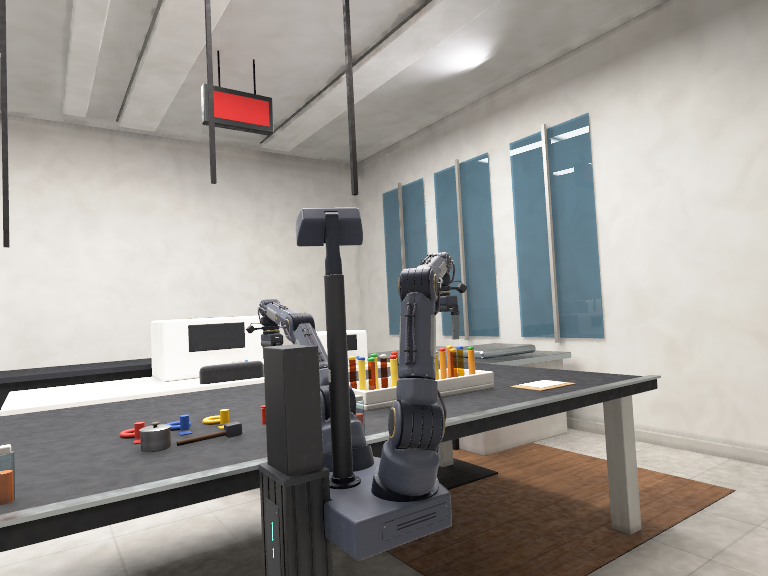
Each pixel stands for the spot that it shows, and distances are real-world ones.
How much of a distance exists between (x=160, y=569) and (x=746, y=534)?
10.557 feet

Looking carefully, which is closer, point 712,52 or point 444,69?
point 712,52

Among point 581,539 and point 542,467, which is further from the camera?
point 542,467

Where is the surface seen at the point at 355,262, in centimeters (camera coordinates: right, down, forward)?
(-50.3, -45.0, 884.8)

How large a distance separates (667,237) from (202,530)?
4412 millimetres

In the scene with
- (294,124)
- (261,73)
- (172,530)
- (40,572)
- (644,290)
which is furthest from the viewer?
(294,124)

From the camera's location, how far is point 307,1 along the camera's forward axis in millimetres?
4240

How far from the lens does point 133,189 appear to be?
6.906 metres

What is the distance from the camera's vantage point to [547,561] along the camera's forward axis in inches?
101.44

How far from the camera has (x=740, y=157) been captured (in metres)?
4.030

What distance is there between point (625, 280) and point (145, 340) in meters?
6.009

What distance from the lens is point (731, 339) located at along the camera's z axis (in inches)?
161.51

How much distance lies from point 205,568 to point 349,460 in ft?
6.522

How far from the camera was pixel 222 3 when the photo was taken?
4003 mm

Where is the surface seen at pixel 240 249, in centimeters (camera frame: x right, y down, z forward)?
(-220.5, -59.2, 769.7)

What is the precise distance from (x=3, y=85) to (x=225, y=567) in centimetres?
276.4

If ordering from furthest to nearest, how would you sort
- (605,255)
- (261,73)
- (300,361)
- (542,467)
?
(261,73) → (605,255) → (542,467) → (300,361)

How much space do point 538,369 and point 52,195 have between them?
6269mm

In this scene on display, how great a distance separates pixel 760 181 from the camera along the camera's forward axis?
154.37 inches

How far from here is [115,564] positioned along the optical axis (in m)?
2.789

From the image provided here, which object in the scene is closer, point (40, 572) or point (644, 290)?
point (40, 572)

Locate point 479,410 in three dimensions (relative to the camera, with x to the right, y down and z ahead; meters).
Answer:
(0.425, 0.546, 2.231)

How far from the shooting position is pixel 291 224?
26.916 feet
